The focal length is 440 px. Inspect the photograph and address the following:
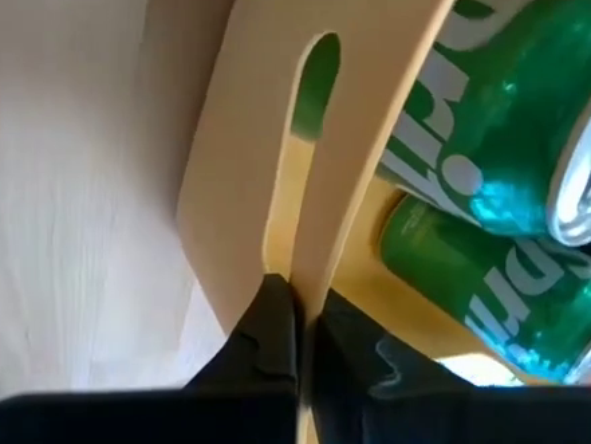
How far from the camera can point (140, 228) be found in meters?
0.20

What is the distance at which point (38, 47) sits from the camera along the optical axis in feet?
0.46

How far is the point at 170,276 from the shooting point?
21.8 centimetres

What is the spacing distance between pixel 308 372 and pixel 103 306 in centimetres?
14.7

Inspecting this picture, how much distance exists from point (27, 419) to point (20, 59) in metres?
0.14

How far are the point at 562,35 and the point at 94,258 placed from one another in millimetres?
186

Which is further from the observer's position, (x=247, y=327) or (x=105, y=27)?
(x=105, y=27)

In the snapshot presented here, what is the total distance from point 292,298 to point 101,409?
2.44 inches

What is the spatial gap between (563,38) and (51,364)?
0.24 metres

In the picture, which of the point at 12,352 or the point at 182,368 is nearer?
the point at 12,352

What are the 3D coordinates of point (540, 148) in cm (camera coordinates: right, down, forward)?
(6.8, -2.0, 12.8)

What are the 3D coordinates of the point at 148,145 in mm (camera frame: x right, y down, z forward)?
(-62, -32, 179)

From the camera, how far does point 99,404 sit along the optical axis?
0.03 meters

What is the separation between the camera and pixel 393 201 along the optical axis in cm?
24.3

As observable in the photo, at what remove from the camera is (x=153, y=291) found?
0.708 ft

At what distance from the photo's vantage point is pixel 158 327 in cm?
22.9

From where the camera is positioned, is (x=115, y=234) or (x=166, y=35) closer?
(x=166, y=35)

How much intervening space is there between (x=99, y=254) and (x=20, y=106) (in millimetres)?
71

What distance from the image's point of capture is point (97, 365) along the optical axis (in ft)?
0.72

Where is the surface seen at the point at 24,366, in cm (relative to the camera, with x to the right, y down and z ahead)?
(-12.9, 6.9, 19.5)

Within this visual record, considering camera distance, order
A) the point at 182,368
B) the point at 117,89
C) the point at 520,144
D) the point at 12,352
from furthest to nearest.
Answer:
1. the point at 182,368
2. the point at 12,352
3. the point at 117,89
4. the point at 520,144

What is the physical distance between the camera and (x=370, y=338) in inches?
2.95

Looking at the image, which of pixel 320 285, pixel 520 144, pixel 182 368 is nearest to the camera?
pixel 320 285
